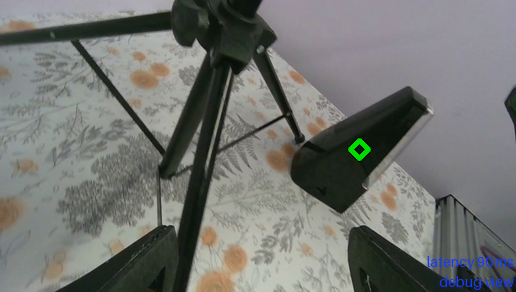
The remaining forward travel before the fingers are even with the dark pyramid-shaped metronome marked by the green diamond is 24.9cm.
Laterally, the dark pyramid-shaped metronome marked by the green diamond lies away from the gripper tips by 13.0cm right.
